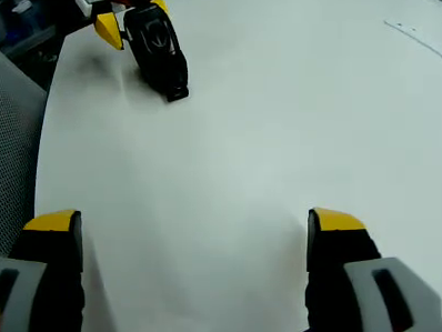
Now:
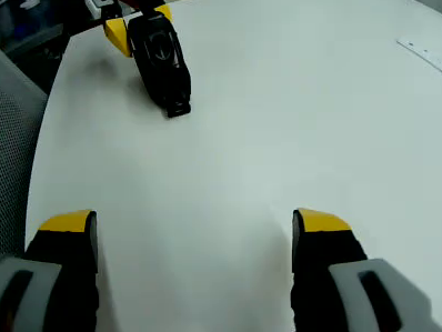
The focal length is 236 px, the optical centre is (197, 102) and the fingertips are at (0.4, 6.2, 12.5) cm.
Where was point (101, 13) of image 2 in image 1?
[92, 10]
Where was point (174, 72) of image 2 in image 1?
[171, 58]
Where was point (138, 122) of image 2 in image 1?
[137, 110]
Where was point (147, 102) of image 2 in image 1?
[145, 89]
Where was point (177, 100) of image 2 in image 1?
[175, 84]
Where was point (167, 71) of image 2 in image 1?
[164, 58]
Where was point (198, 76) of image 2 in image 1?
[194, 63]
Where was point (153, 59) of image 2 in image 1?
[150, 46]
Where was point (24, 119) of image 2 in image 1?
[26, 117]
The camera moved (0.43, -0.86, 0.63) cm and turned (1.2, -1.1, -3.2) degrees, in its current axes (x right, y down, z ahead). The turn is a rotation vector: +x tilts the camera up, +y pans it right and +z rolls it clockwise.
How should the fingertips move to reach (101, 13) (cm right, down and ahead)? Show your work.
In image 1: (92, 10)
Lens distortion: too large to triangulate
Estimated depth ≈ 25.0 cm
Right of the camera ≈ -11.4 cm
Down from the camera ≈ -10.5 cm
From the fingertips = (right, down, depth) − fingertips = (-11.4, -10.5, 25.0) − (0.4, 6.2, 12.5) = (-11.8, -16.7, 12.5) cm
Between the fingers? no
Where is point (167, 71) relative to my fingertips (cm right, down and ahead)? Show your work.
In image 1: (164, 58)
Lens distortion: small
With the camera's turn undone = (164, 58) rotated by (-1.2, 1.1, 3.2) degrees = (171, 62)
Parallax in y = 62 − 71 = -9 px, too small to triangulate
Estimated depth ≈ 21.7 cm
Right of the camera = (x − centre x) × depth / focal length = (167 − 197) × 21.7 / 236 = -2.8 cm
Down from the camera = (y − centre y) × depth / focal length = (71 − 102) × 21.7 / 236 = -2.9 cm
From the fingertips = (right, down, depth) − fingertips = (-2.8, -2.9, 21.7) − (0.4, 6.2, 12.5) = (-3.2, -9.1, 9.2) cm
Between the fingers? no
